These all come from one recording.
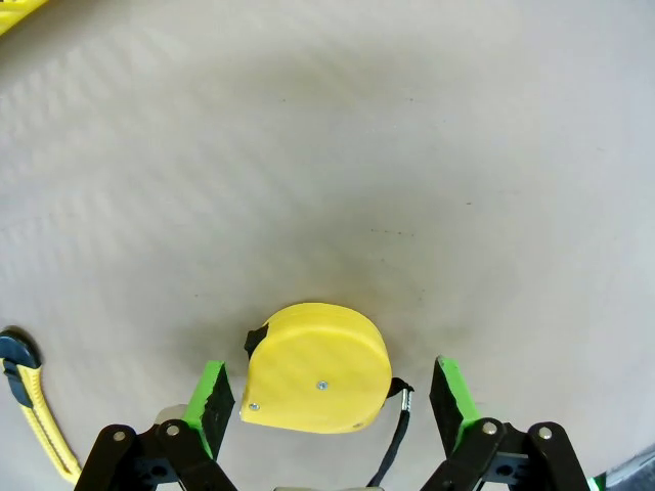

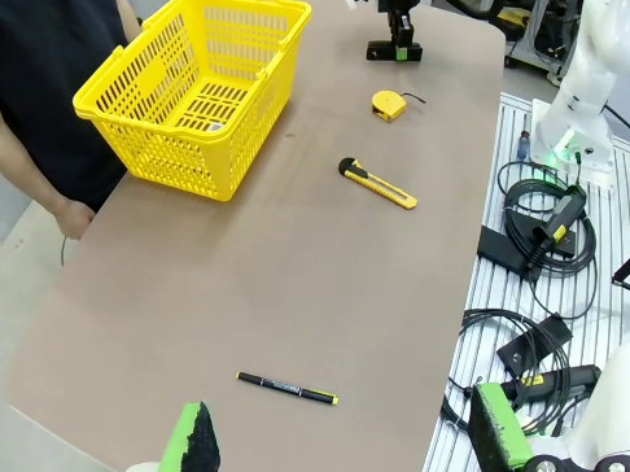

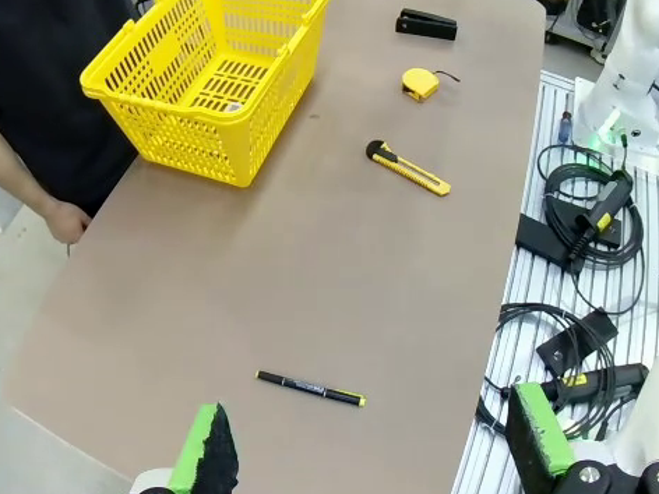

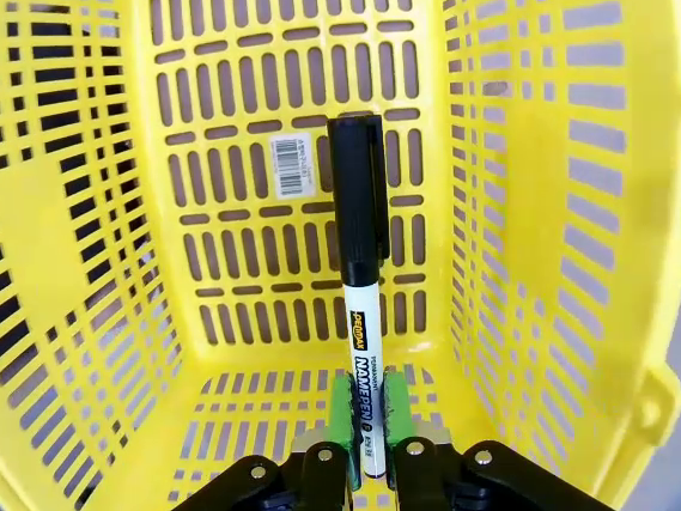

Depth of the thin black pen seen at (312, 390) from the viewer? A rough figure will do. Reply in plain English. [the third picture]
The thin black pen seen at (312, 390) sits about 58 centimetres away.
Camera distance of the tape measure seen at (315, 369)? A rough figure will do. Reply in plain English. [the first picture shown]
Depth: 14 centimetres.
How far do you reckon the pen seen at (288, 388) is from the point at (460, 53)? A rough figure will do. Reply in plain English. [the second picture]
Estimated: 82 centimetres.
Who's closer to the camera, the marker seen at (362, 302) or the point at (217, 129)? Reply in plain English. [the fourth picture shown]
That's the marker seen at (362, 302).
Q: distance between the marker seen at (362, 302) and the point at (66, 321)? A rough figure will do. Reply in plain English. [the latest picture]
Somewhere around 15 centimetres.
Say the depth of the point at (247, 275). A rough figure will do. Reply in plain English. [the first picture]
The point at (247, 275) sits about 14 centimetres away.
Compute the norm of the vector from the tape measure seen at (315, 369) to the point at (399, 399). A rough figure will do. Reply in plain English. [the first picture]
Around 6 centimetres.
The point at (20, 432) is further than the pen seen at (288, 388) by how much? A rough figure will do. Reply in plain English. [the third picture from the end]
Around 74 centimetres, I think.
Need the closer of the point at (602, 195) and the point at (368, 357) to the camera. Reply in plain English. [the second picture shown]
the point at (368, 357)
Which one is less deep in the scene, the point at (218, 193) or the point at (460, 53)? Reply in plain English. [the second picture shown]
Closer: the point at (218, 193)
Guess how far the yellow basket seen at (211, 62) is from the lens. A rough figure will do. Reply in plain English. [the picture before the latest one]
Roughly 86 centimetres from the viewpoint.
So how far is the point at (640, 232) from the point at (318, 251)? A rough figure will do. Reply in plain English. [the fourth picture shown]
~21 centimetres
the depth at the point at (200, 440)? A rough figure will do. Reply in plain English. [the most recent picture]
Looks like 25 centimetres.
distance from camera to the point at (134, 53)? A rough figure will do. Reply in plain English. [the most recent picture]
23 centimetres or so.
